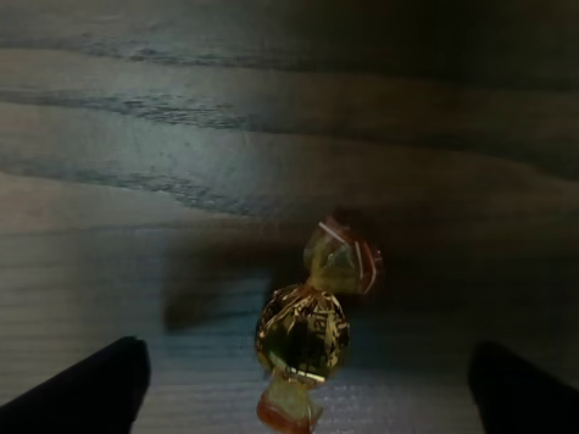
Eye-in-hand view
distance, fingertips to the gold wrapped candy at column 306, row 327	0.9 centimeters
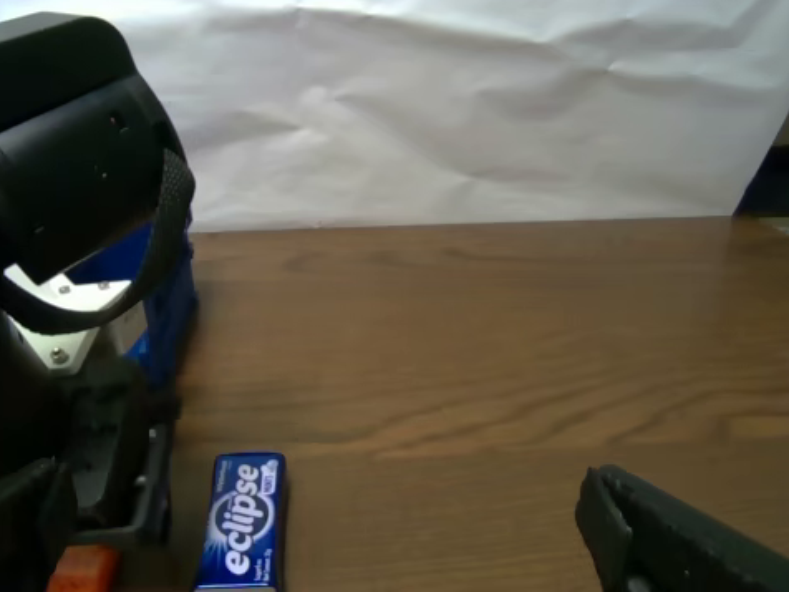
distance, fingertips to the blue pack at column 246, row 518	18.7 centimeters
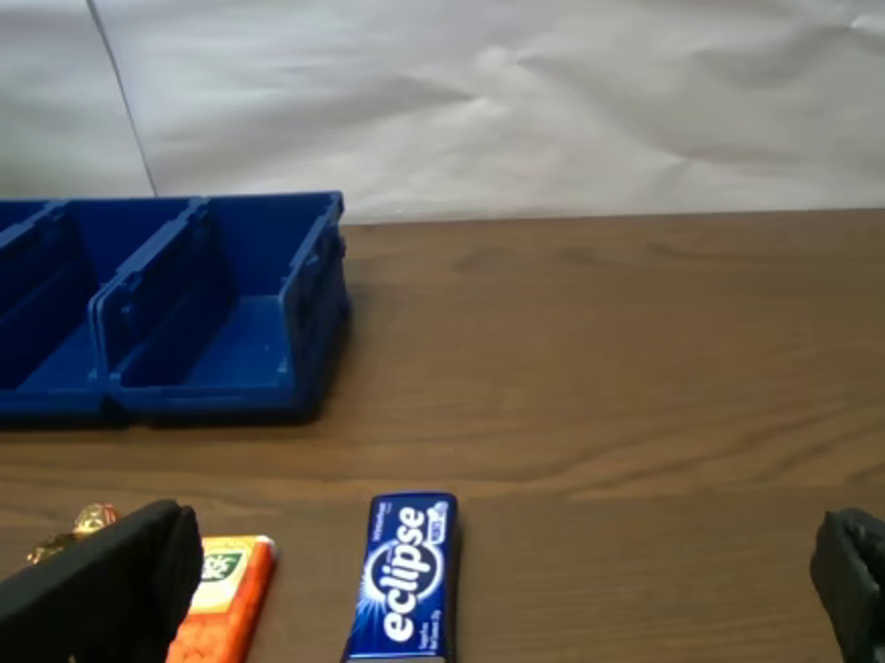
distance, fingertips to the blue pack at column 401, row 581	18.5 centimeters
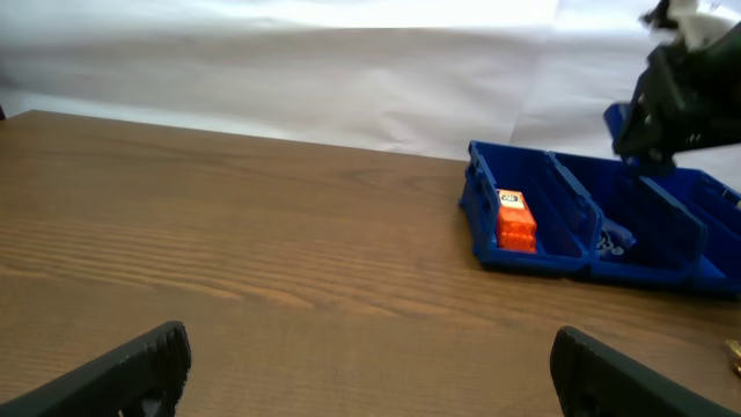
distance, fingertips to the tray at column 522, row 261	31.6 centimeters
